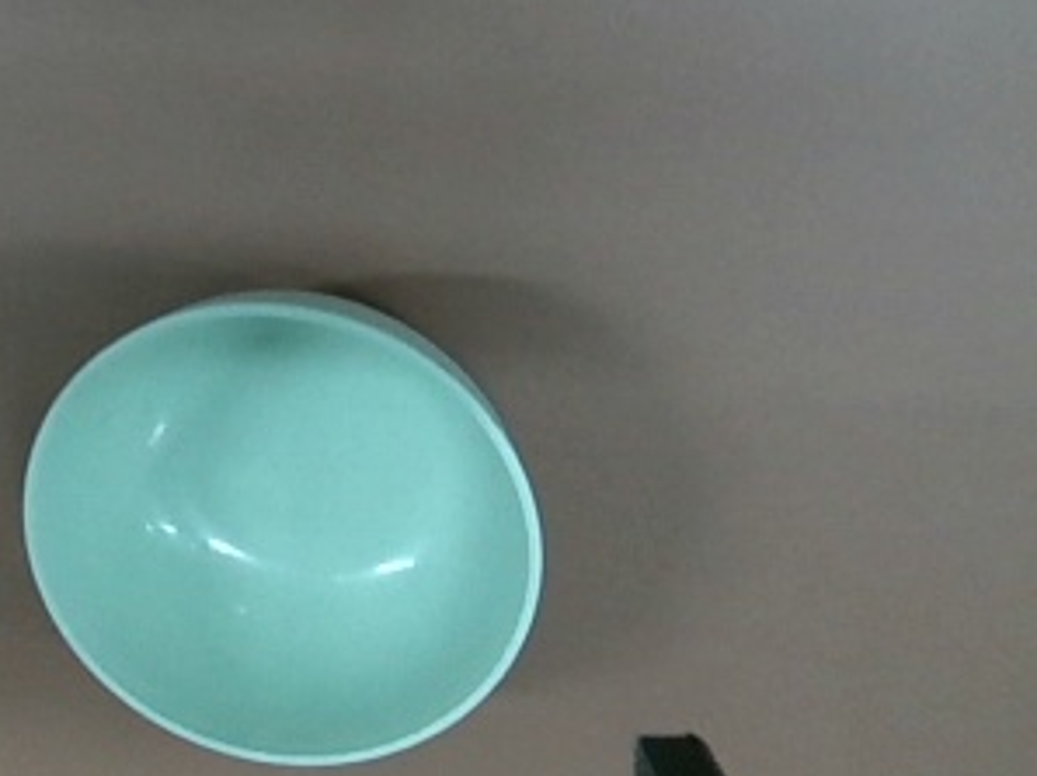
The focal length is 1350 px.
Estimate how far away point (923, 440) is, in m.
0.363
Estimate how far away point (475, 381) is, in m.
0.378
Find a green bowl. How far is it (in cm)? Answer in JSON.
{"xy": [280, 513], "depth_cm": 39.6}
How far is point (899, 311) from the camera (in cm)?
35.3
